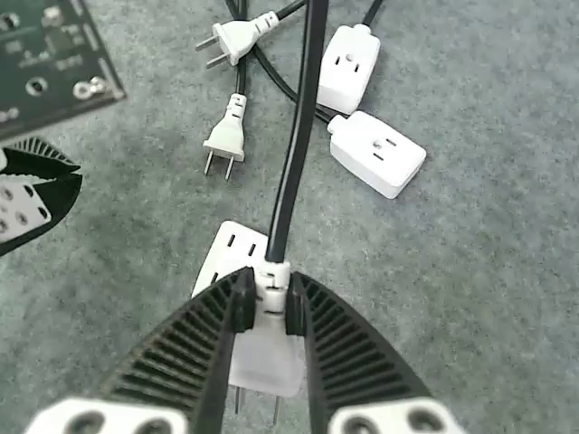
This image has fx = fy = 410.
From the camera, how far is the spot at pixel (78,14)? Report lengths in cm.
9.9 cm
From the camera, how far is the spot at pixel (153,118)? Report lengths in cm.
25.1 cm
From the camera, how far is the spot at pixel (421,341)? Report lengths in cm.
23.4 cm
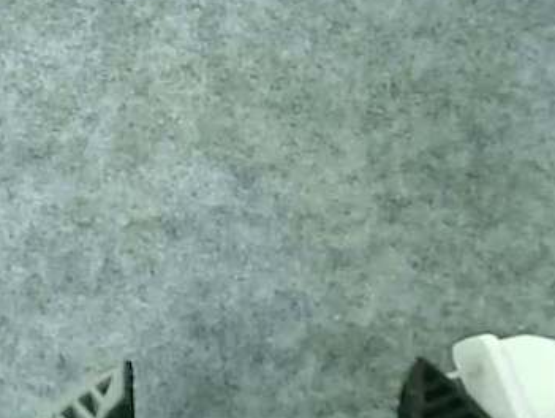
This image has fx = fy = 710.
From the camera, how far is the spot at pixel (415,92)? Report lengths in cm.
18.3 cm
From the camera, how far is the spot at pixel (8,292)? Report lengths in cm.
15.3 cm
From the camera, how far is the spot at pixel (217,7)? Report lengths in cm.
18.2 cm
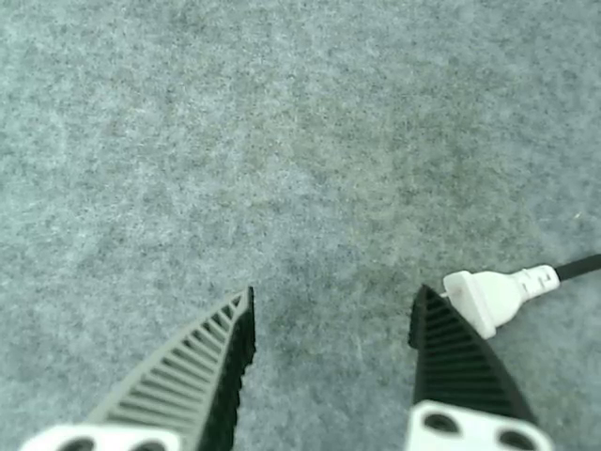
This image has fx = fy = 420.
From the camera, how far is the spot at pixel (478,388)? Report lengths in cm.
8.5 cm
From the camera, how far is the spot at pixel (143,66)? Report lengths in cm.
17.6 cm
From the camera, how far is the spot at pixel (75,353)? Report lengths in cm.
14.9 cm
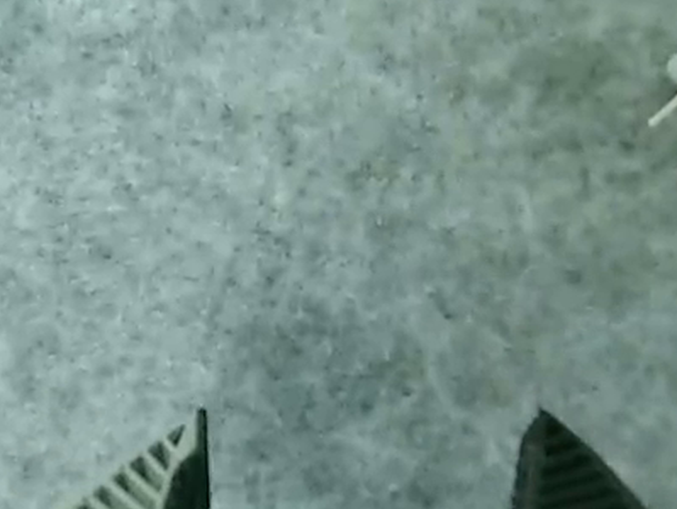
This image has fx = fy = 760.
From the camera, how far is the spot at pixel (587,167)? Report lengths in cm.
14.6 cm
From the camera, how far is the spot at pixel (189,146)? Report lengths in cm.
14.2 cm
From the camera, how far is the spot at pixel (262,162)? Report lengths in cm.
14.2 cm
